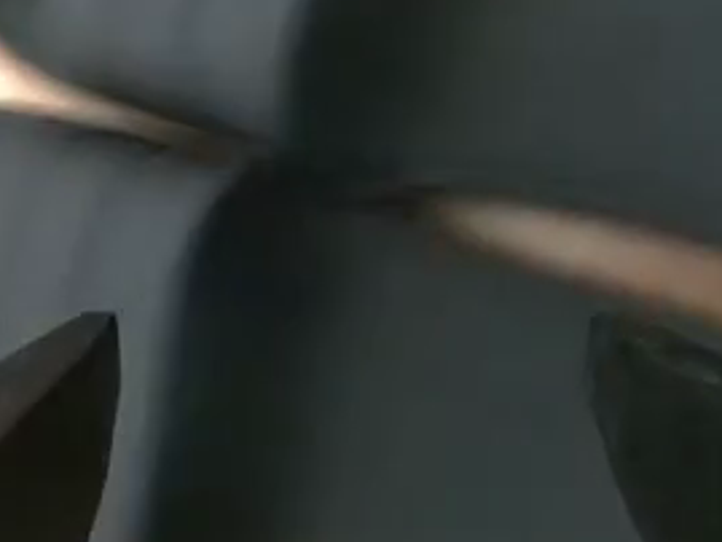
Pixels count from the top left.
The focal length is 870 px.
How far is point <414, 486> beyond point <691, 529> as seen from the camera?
I'd say 63 mm.
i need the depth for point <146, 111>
I'd say 149 mm.
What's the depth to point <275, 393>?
Depth: 160 mm.
